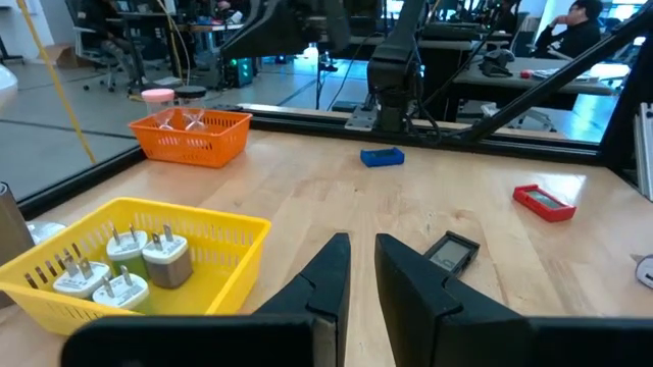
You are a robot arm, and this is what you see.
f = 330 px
In camera coordinates, point <330, 169> has a depth of 49.8 cm.
In camera coordinates, point <64, 171> has a depth of 233.7 cm.
In camera coordinates, point <33, 77> has a depth of 472.9 cm.
In camera coordinates, point <121, 22> has a depth of 369.6 cm.
In camera coordinates, point <586, 279> has a depth of 30.1 cm.
In camera coordinates, point <572, 93> has a depth of 78.3 cm.
Point <438, 232> appears at a camera distance of 36.2 cm.
The Euclidean distance from point <64, 171> to point <438, 232> measures 282.3 cm.
